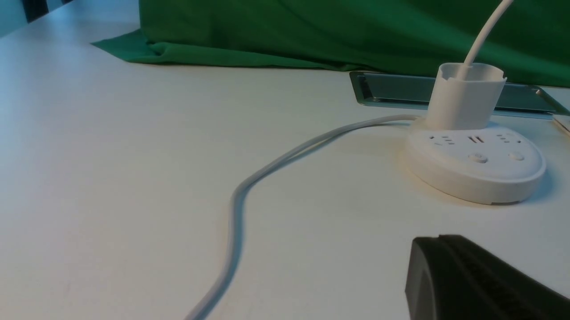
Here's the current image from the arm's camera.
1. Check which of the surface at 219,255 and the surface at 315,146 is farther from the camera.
the surface at 315,146
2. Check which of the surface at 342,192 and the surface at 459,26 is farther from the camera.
the surface at 459,26
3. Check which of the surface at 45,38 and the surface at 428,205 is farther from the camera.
the surface at 45,38
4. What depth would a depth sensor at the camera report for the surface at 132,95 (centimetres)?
50.5 centimetres
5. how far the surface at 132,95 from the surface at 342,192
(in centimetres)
30.0 centimetres
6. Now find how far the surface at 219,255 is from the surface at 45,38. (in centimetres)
54.7 centimetres
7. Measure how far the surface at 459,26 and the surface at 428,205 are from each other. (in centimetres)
36.3 centimetres
